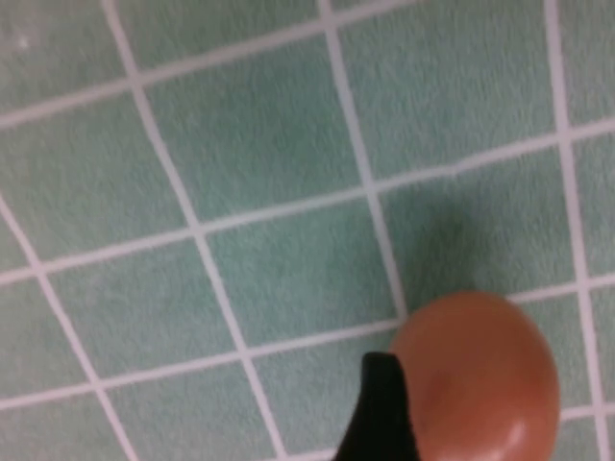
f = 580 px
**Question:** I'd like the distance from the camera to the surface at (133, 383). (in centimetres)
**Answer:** 19.6 centimetres

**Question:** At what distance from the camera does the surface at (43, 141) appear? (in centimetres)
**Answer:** 16.6 centimetres

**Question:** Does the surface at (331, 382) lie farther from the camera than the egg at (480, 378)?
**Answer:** yep

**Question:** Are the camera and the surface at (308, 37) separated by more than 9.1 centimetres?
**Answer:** yep

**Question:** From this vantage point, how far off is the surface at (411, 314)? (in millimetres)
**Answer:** 180 millimetres

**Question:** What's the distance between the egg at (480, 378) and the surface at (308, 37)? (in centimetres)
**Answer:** 9.5 centimetres

